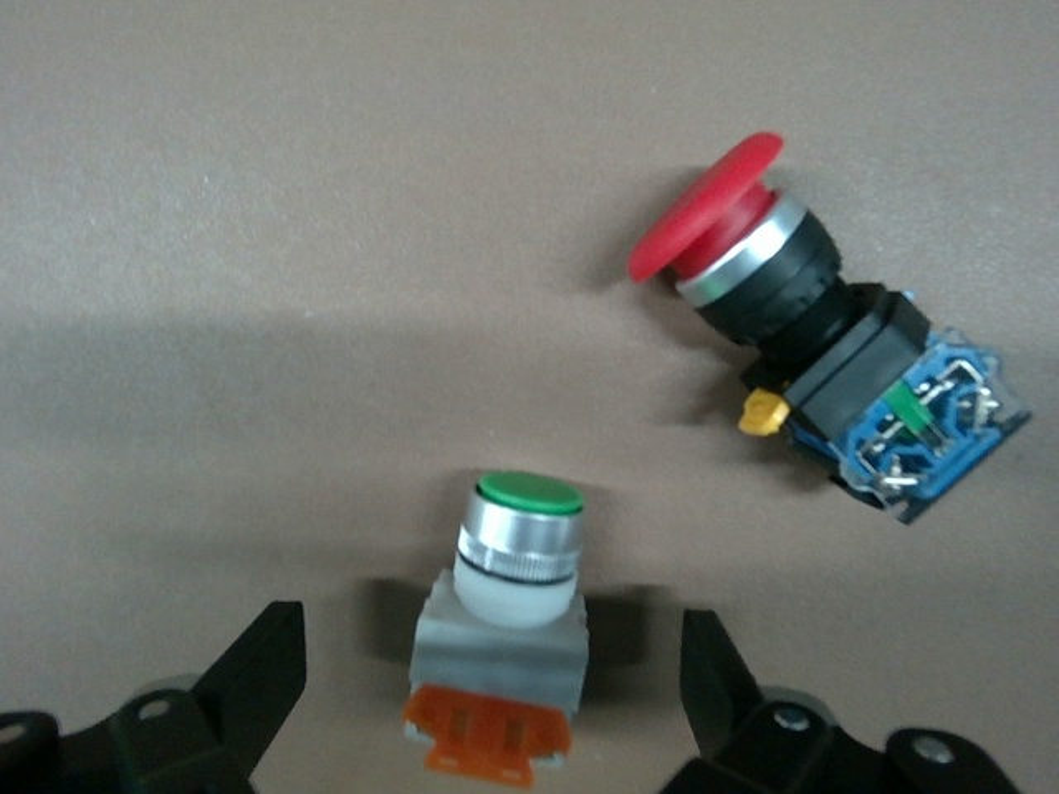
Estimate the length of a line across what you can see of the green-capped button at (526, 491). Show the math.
Real size ~ 2.3 cm
Edges: (478, 484), (582, 501)
Size in the image = sqrt((582 - 478)**2 + (501 - 484)**2) = 105 px
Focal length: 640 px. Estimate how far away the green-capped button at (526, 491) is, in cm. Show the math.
Depth = focal length * real size / size in the image = 640 * 2.3 / 105 = 14.0 cm
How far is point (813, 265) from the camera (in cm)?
11.7
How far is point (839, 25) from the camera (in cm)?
14.0
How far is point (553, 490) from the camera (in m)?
0.147
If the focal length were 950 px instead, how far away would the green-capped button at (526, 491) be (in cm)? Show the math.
Depth = focal length * real size / size in the image = 950 * 2.3 / 105 = 20.8 cm
